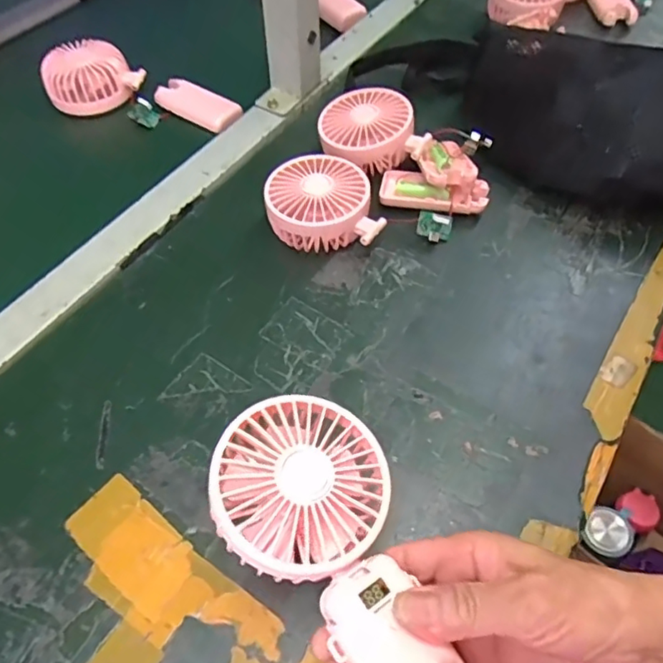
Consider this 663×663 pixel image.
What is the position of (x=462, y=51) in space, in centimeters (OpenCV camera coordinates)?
(14.2, -30.4, 61.9)

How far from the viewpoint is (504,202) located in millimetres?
515

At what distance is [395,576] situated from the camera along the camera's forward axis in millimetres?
269

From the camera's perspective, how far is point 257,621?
325 millimetres

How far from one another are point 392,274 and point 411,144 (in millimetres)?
130

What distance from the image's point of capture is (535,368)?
16.31 inches

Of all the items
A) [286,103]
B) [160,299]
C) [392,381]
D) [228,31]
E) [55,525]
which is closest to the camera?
[55,525]

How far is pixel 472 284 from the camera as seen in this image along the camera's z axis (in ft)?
1.520

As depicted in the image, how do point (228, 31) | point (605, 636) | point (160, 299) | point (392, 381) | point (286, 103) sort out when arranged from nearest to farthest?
point (605, 636) → point (392, 381) → point (160, 299) → point (286, 103) → point (228, 31)

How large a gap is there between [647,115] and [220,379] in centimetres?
39.5

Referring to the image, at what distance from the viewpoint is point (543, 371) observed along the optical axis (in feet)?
1.355

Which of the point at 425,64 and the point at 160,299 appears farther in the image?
the point at 425,64

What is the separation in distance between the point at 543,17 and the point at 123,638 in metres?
0.705

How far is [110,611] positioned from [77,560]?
1.52 inches

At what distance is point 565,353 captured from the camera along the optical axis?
42.1 centimetres

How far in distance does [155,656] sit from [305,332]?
0.761 feet

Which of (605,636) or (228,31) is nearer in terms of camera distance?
(605,636)

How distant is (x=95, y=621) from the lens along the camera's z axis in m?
0.327

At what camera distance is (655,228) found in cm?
49.5

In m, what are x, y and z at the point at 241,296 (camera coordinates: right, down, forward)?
(-0.073, -0.029, 0.466)

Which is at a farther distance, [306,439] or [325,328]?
[325,328]

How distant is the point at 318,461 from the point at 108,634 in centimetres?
16.6

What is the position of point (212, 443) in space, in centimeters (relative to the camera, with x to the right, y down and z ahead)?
(-8.1, 7.6, 39.0)
